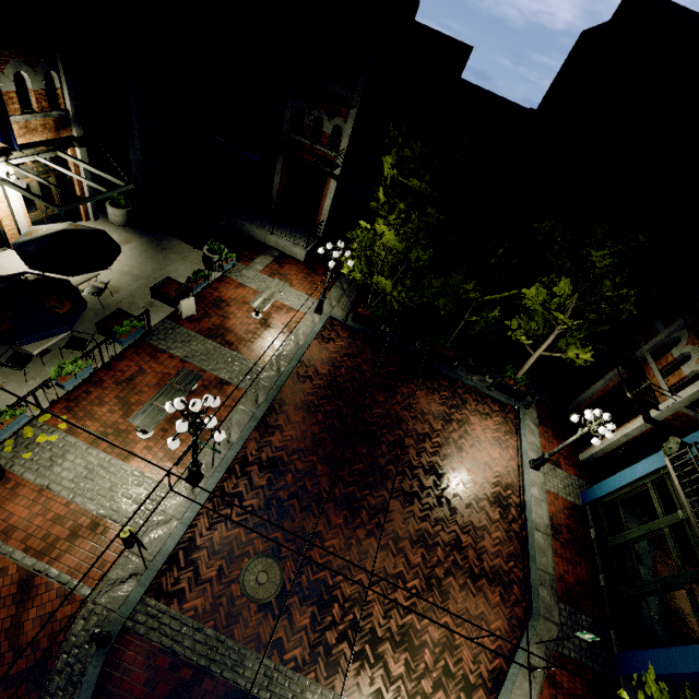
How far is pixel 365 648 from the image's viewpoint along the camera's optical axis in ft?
27.3

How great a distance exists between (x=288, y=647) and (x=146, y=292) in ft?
41.0

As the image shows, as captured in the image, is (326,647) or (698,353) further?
(698,353)

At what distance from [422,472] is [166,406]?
8.49 metres

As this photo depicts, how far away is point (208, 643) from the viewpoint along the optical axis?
7.53 m

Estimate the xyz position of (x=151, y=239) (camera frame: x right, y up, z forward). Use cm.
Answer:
(-900, 498, 1587)

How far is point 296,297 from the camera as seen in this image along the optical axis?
16.3 meters

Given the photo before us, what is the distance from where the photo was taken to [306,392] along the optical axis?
1291cm

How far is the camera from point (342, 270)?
47.0 feet

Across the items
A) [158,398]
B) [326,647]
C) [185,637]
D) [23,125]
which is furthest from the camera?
[23,125]

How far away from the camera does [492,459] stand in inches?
531

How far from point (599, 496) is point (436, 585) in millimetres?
7333

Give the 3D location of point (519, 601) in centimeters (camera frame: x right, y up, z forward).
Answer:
(494, -733, 1017)

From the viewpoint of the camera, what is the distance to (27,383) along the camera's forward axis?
9906mm

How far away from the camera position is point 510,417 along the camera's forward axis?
1542cm

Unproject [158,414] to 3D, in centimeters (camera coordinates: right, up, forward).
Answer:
(-540, -184, 991)

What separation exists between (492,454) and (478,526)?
10.2 ft

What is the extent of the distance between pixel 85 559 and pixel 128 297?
8898 millimetres

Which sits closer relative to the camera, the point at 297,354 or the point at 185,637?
the point at 185,637

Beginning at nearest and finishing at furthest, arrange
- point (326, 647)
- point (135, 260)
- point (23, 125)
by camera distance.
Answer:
1. point (326, 647)
2. point (23, 125)
3. point (135, 260)

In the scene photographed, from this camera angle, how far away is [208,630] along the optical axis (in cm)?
767

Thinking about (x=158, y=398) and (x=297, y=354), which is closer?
(x=158, y=398)

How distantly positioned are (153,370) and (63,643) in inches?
272
